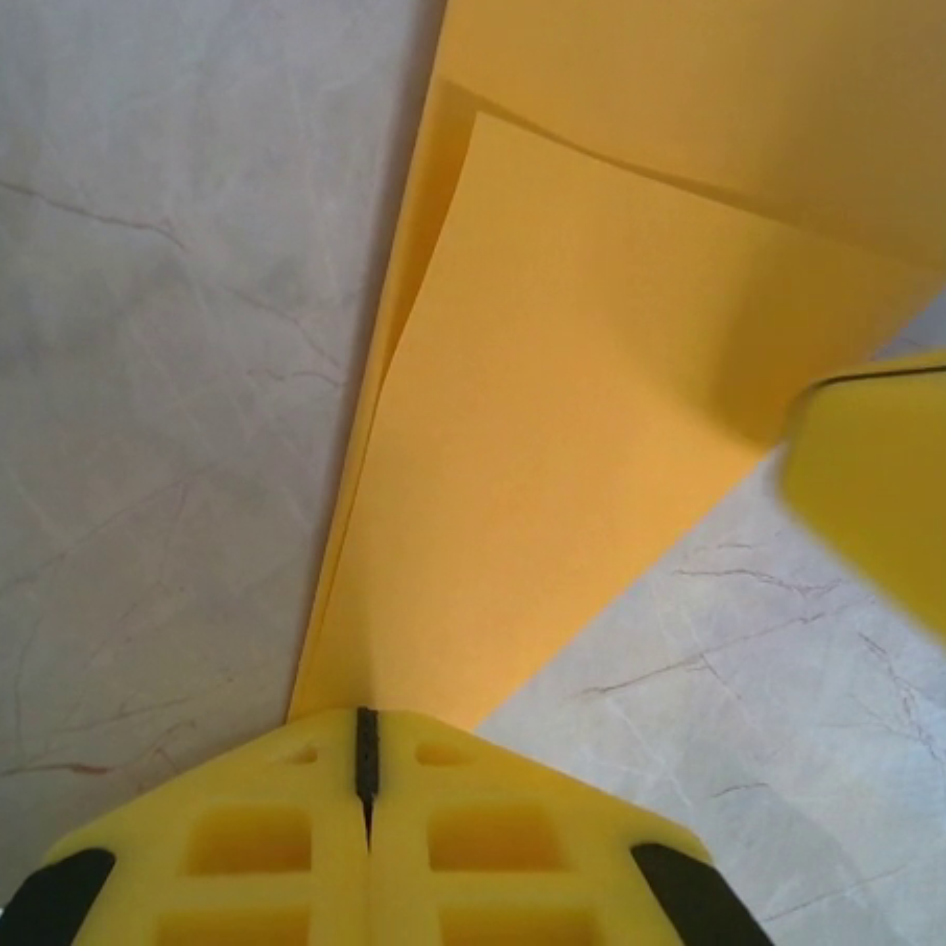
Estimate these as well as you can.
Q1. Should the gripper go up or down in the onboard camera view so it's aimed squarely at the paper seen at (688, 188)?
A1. up

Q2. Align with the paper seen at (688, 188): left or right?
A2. right

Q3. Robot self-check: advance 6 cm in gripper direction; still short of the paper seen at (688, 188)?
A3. no

